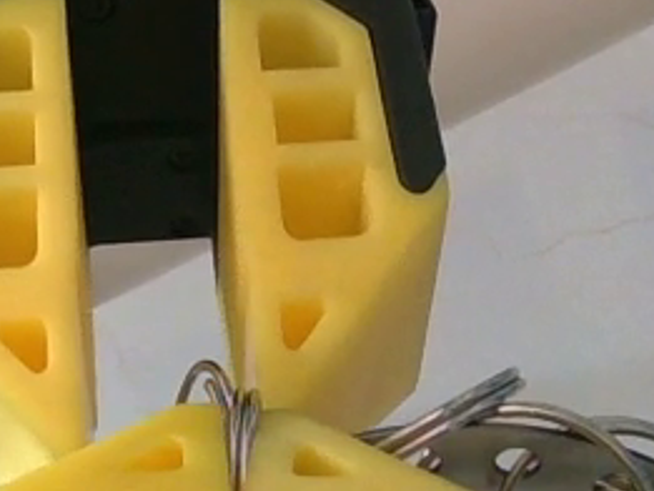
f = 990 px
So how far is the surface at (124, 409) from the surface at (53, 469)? Around 64.1 centimeters
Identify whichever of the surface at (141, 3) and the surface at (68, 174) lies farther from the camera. The surface at (141, 3)
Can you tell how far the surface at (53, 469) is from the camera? Around 7.8 centimeters
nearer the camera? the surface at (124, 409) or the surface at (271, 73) The surface at (271, 73)
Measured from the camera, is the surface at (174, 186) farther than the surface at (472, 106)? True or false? False
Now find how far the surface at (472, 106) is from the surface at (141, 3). Around 76.8 centimeters
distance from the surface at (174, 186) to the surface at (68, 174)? Around 5.7 centimeters
